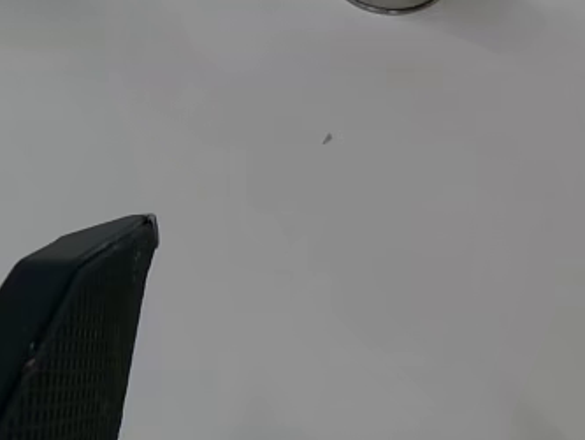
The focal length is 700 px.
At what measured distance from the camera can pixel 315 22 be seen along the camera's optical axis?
13.13 inches

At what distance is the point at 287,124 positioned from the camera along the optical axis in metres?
0.30

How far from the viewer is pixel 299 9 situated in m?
0.34

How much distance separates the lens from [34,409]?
2.55 inches

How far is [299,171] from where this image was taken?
0.28 meters

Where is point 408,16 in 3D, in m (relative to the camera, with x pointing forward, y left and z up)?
(0.333, -0.057, 0.100)

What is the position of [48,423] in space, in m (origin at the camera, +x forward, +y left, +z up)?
(0.067, 0.023, -0.019)

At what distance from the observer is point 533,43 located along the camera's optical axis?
0.32 metres

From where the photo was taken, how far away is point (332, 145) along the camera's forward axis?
29.1 cm

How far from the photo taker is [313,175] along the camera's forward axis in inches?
11.15

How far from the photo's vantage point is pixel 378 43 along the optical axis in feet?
1.06
